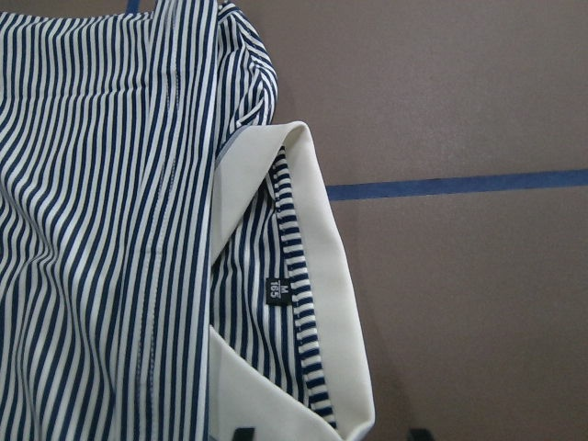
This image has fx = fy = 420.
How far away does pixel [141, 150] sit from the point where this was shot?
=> Pixel [141, 150] sits about 10.4 inches away.
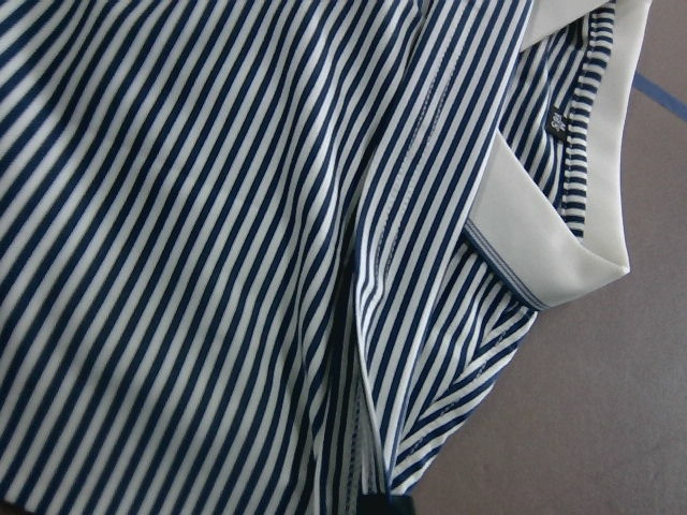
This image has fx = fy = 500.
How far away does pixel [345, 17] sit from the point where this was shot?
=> Pixel [345, 17] sits about 8.3 inches away.
